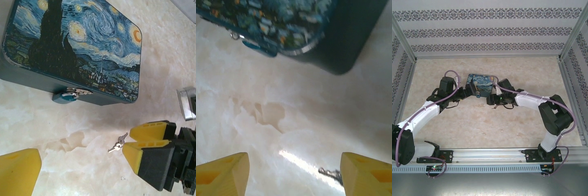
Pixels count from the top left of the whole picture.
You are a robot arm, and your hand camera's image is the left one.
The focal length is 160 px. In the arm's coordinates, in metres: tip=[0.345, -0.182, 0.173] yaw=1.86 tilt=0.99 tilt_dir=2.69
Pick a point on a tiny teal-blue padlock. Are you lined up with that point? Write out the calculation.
Tiny teal-blue padlock: at (67, 96)
Going straight down, the gripper lands at: (30, 143)
Offset right in the image ≈ 0.028 m
Offset up in the image ≈ 0.062 m
Image right, in the arm's axes = (cos(yaw), sin(yaw)) = (cos(1.86), sin(1.86)) = (-0.285, 0.958)
Image up, in the arm's axes = (-sin(yaw), cos(yaw)) = (-0.958, -0.285)
Move = offset right × image right + offset up × image up = 0.028 × (-0.285, 0.958) + 0.062 × (-0.958, -0.285) = (-0.067, 0.009) m
Target = tip + move = (0.345, -0.182) + (-0.067, 0.009) = (0.278, -0.173) m
Distance to move = √((-0.067)² + 0.009²) = 0.068 m
Lined up (within 0.02 m)? 0.068 ≥ 0.02, so no
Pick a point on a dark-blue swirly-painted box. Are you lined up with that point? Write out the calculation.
Dark-blue swirly-painted box: at (73, 45)
Going straight down, the gripper lands at: (30, 143)
Offset right in the image ≈ 0.006 m
Offset up in the image ≈ 0.108 m
Image right, in the arm's axes = (cos(yaw), sin(yaw)) = (cos(1.86), sin(1.86)) = (-0.285, 0.958)
Image up, in the arm's axes = (-sin(yaw), cos(yaw)) = (-0.958, -0.285)
Move = offset right × image right + offset up × image up = 0.006 × (-0.285, 0.958) + 0.108 × (-0.958, -0.285) = (-0.105, -0.025) m
Target = tip + move = (0.345, -0.182) + (-0.105, -0.025) = (0.240, -0.207) m
Distance to move = √((-0.105)² + (-0.025)²) = 0.108 m
Lined up (within 0.02 m)? 0.108 ≥ 0.02, so no
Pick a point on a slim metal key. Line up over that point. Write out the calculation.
Slim metal key: at (118, 143)
Going straight down, the gripper lands at: (30, 143)
Offset right in the image ≈ 0.153 m
Offset up in the image ≈ -0.005 m
Image right, in the arm's axes = (cos(yaw), sin(yaw)) = (cos(1.86), sin(1.86)) = (-0.285, 0.958)
Image up, in the arm's axes = (-sin(yaw), cos(yaw)) = (-0.958, -0.285)
Move = offset right × image right + offset up × image up = 0.153 × (-0.285, 0.958) + (-0.005) × (-0.958, -0.285) = (-0.039, 0.148) m
Target = tip + move = (0.345, -0.182) + (-0.039, 0.148) = (0.306, -0.034) m
Distance to move = √((-0.039)² + 0.148²) = 0.153 m
Lined up already (within 0.02 m)? 0.153 ≥ 0.02, so no
